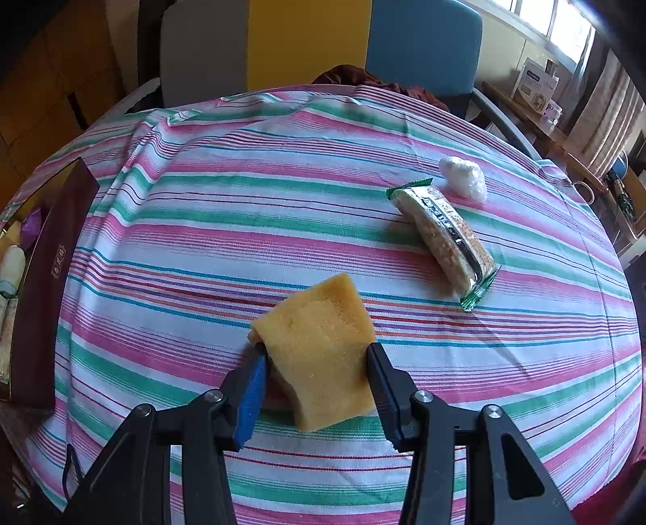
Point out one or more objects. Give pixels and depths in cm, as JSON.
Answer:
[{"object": "striped tablecloth", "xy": [282, 210], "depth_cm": 19.0}, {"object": "white wad", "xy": [462, 175], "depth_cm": 18.6}, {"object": "green-ended wafer pack", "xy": [444, 242], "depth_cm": 15.9}, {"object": "yellow sponge", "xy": [318, 347], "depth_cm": 11.4}]

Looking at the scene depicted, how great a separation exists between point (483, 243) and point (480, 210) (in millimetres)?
47

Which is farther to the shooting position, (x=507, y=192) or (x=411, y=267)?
(x=507, y=192)

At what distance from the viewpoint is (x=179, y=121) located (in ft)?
0.860

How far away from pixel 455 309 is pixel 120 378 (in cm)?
23.9

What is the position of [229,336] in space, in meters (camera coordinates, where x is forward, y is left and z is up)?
(0.141, 0.053, -0.033)

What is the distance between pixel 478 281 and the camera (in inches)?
5.96

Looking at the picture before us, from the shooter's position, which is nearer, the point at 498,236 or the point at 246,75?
the point at 498,236

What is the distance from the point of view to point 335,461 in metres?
0.111

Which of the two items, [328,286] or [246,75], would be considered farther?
[246,75]

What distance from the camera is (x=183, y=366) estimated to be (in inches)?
5.07

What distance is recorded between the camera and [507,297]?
6.59 inches

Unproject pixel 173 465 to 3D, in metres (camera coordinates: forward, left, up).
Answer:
(0.098, 0.085, -0.108)

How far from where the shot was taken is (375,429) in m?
0.121

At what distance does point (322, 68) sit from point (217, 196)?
69.8 cm

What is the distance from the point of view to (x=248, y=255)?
0.169m

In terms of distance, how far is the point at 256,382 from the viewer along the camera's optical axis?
0.093m

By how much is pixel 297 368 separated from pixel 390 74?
84.3cm
